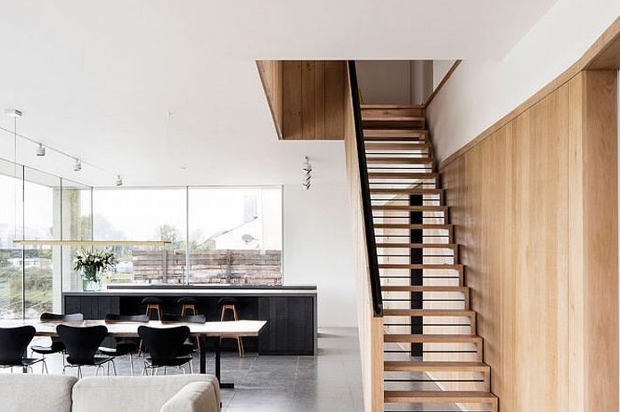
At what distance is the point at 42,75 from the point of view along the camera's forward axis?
17.0ft

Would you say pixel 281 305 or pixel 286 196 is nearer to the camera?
pixel 281 305

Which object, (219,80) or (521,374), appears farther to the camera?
(219,80)

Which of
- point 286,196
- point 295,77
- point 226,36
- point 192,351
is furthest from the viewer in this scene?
point 286,196

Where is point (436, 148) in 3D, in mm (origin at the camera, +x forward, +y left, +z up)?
(7436, -1433, 652)

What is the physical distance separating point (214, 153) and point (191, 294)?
2.18 meters

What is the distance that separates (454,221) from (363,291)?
5.56 ft

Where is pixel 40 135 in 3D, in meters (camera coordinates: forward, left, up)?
(7.77, 3.22, 0.84)

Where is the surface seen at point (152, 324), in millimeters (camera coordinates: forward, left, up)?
(6622, 1615, -1217)

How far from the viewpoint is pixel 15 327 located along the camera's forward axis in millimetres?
6241

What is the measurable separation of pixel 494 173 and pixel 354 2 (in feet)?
6.71

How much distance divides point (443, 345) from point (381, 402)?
2508 mm

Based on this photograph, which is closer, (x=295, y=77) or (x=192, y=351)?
(x=192, y=351)

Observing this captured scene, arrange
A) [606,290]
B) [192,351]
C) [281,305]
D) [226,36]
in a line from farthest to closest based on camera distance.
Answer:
[281,305] > [192,351] > [226,36] > [606,290]

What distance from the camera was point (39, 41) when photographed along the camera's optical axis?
4.38 m

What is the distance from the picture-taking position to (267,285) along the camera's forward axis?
1065cm

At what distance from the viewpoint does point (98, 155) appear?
932cm

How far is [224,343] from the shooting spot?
9.48 meters

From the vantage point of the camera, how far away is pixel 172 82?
5.44 meters

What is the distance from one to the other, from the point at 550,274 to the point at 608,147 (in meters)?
0.88

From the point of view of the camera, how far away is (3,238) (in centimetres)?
962

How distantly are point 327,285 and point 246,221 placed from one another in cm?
203

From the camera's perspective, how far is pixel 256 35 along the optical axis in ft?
13.9
